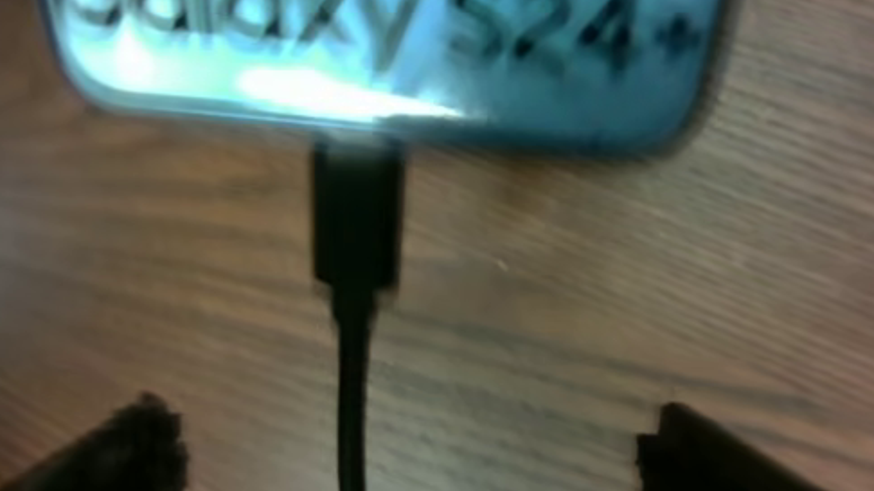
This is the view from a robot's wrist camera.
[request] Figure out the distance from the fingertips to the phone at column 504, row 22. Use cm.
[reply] 6.7cm
